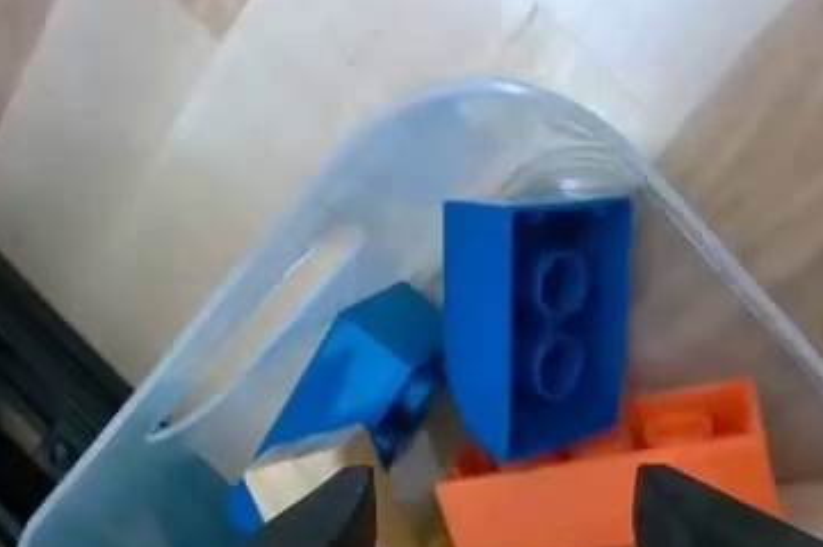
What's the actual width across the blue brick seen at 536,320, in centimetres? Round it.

4 centimeters

